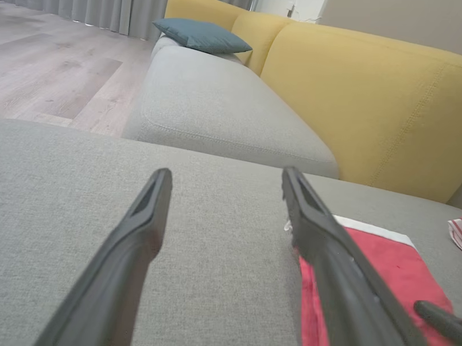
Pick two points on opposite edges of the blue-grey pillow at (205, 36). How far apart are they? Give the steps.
Physical size ≈ 65.8 cm
Edges: (153, 22), (251, 49)
Apparent size = √((251 - 153)² + (49 - 22)²) = 102 px
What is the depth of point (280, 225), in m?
0.342
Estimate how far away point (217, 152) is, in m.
0.646
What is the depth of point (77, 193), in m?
0.298
